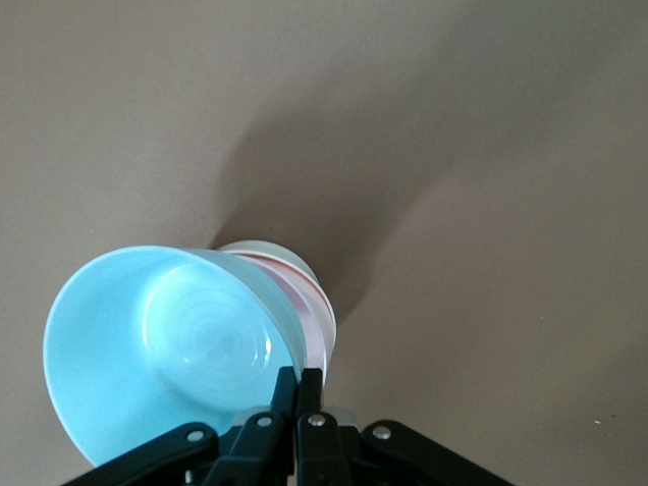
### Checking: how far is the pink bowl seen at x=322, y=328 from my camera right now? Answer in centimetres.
26.4 cm

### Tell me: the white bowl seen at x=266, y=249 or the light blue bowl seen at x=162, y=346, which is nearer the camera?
the light blue bowl

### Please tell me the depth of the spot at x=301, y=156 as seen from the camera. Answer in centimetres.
27.3 cm

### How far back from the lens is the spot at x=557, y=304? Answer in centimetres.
30.7 cm

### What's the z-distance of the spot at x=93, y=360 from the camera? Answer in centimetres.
18.7 cm

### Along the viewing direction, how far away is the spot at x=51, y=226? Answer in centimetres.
29.3 cm

